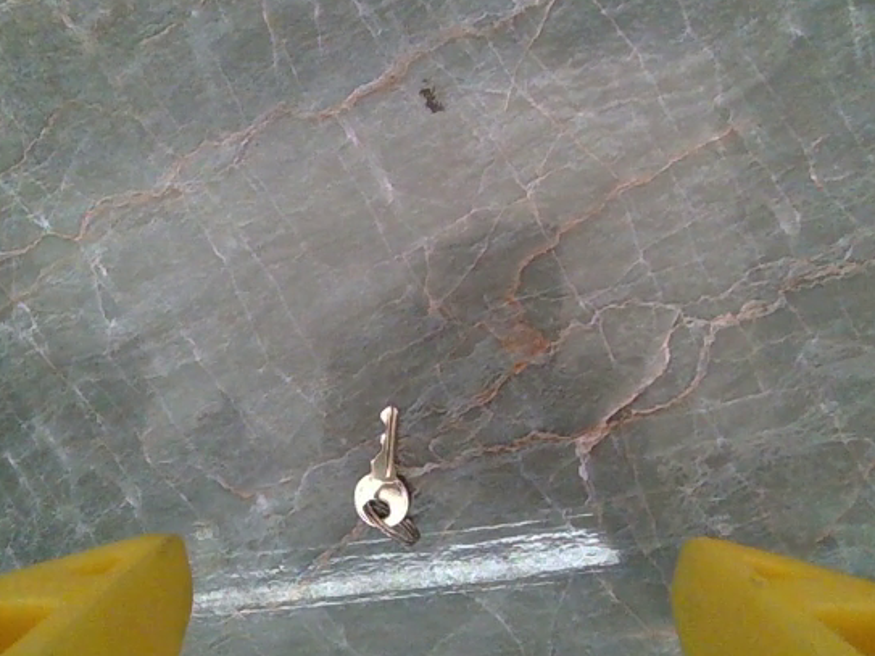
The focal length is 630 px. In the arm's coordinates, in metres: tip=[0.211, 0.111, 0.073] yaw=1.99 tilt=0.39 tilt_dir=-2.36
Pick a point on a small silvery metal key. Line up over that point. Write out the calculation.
Small silvery metal key: pixel (384, 487)
Spot straight below the gripper: (468, 450)
Offset right in the image ≈ -0.020 m
Offset up in the image ≈ -0.010 m
Image right, in the arm's axes = (cos(yaw), sin(yaw)) = (cos(1.99), sin(1.99)) = (-0.407, 0.913)
Image up, in the arm's axes = (-sin(yaw), cos(yaw)) = (-0.913, -0.407)
Move = offset right × image right + offset up × image up = -0.020 × (-0.407, 0.913) + (-0.010) × (-0.913, -0.407) = (0.017, -0.014) m
New position = tip + move = (0.211, 0.111) + (0.017, -0.014) = (0.228, 0.097) m
Length of the move = √(0.017² + (-0.014)²) = 0.022 m
Lined up before the move (within 0.02 m)? 0.022 ≥ 0.02, so no
